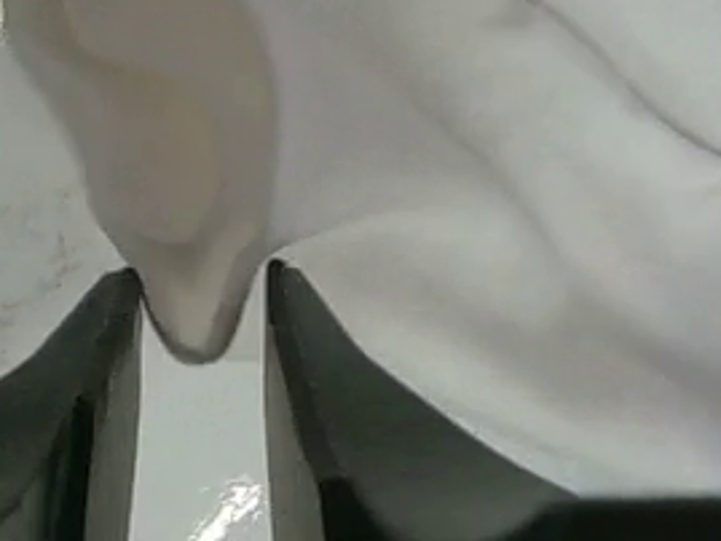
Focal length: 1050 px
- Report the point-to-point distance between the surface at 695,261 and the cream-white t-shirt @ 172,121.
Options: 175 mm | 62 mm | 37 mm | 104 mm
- 175 mm
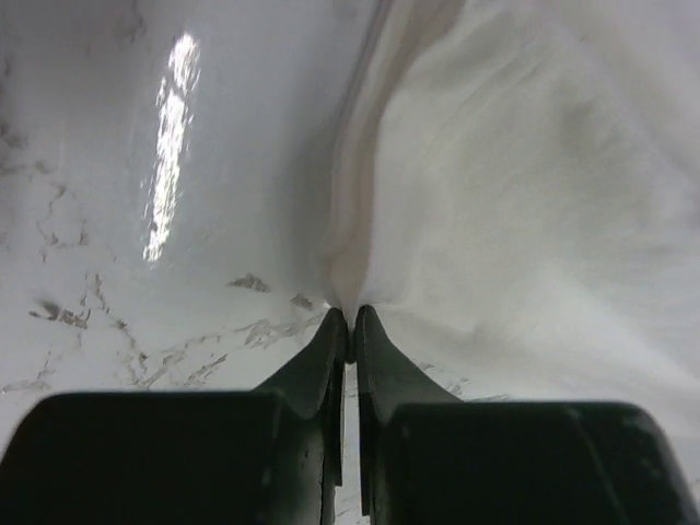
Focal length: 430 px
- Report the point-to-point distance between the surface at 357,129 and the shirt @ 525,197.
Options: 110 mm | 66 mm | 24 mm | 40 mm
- 66 mm
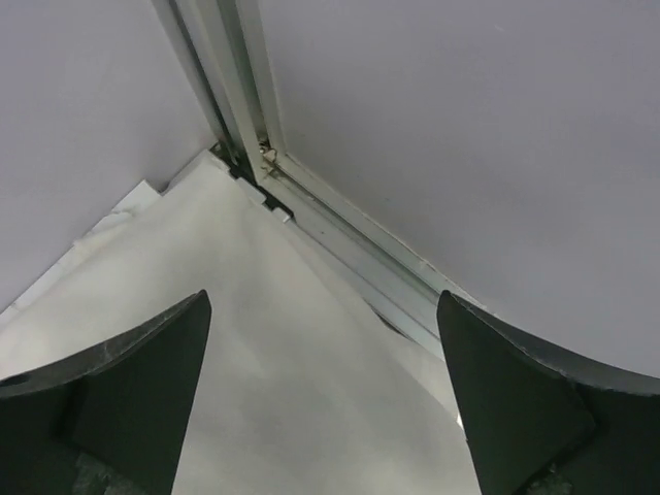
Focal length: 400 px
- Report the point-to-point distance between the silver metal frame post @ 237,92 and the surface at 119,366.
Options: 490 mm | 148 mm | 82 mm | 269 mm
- 148 mm
